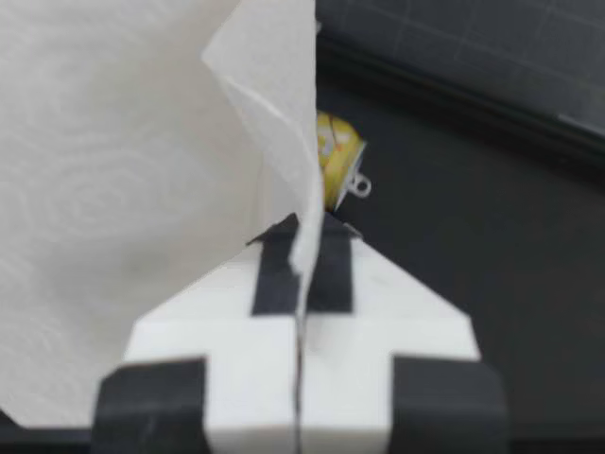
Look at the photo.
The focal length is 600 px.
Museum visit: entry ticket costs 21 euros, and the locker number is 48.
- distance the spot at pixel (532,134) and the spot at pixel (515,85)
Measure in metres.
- 0.056m
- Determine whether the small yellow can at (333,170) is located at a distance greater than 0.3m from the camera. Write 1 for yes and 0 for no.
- 1
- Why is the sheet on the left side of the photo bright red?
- It isn't red; the sheet on the left is white or off-white.
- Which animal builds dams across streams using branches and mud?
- Beavers build dams across streams using branches and mud.
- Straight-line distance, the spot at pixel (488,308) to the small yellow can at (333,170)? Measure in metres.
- 0.134m
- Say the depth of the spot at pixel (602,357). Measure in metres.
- 0.376m
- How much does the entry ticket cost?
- 21 euros
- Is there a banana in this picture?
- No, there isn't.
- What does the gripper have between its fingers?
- It is pinching a thin, white sheet that looks like paper towel or cloth.
